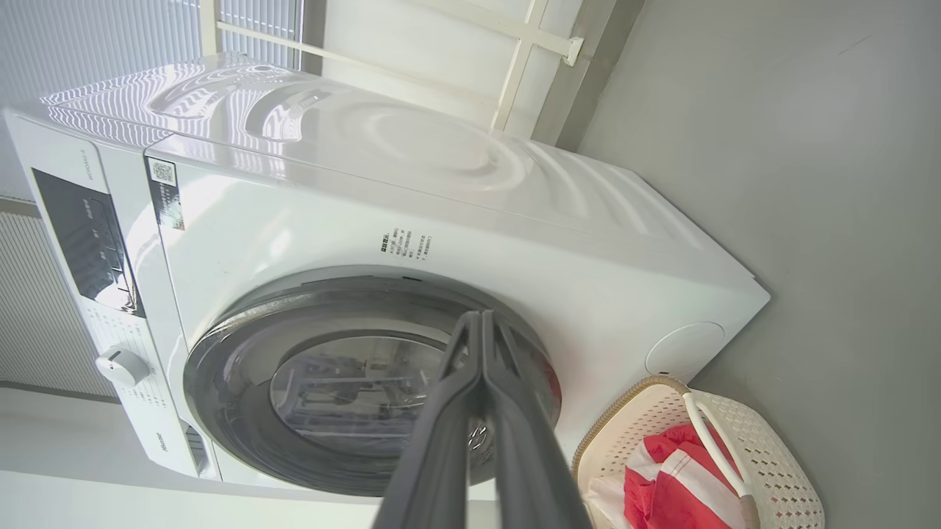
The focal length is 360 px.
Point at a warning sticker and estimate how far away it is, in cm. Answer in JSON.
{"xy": [406, 245], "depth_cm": 38.0}
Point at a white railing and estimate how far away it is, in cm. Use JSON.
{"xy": [524, 30], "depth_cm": 109.9}
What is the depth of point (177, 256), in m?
0.37
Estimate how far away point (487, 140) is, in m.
0.69
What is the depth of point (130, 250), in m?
0.36
